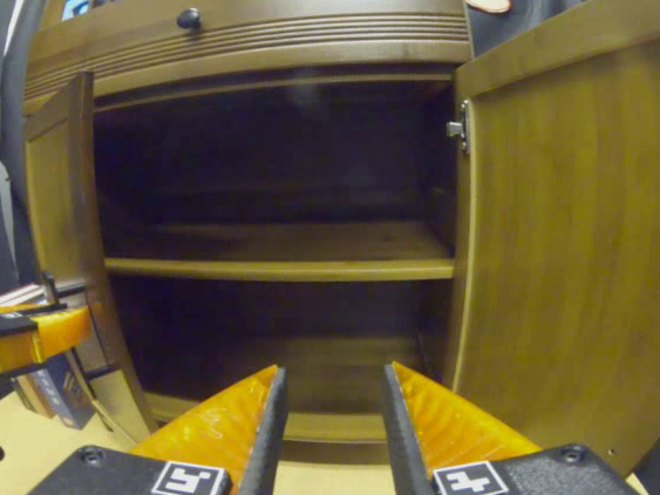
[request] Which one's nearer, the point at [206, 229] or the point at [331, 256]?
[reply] the point at [331, 256]
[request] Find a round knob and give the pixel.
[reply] [188, 19]
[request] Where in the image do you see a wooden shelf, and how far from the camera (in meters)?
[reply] [284, 265], 0.413 m
